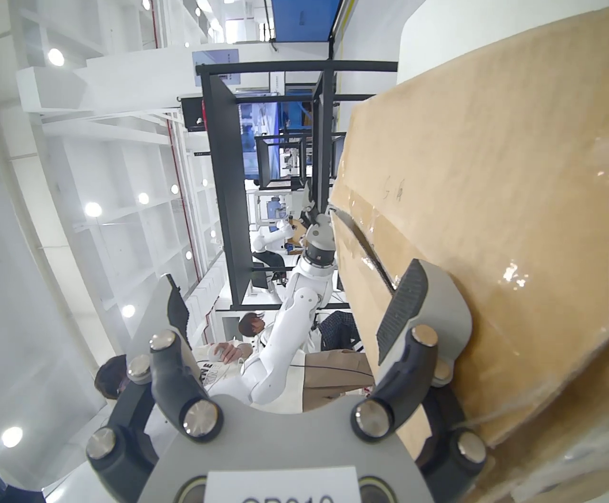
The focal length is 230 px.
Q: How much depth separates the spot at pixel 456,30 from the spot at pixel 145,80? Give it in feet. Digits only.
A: 9
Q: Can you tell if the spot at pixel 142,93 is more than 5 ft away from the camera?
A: yes
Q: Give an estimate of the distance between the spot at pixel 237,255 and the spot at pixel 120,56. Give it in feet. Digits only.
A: 13
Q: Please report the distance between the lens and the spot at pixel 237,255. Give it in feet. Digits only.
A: 3
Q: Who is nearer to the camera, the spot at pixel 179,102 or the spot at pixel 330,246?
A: spot at pixel 330,246
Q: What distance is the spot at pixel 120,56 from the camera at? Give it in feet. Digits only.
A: 9
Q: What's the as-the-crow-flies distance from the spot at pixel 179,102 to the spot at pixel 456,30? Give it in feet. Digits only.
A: 13
